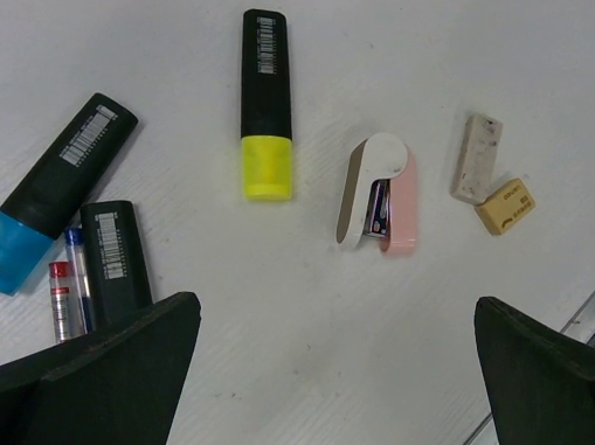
<question>Would the grey eraser appear on the left or right if this photo were shown mirrored?
Options: right | left</question>
<answer>left</answer>
<question>With the camera turning rightward, would whatever is at the centre of the current view leave the shot earlier or later than the grey eraser?
Options: later | earlier</question>
<answer>earlier</answer>
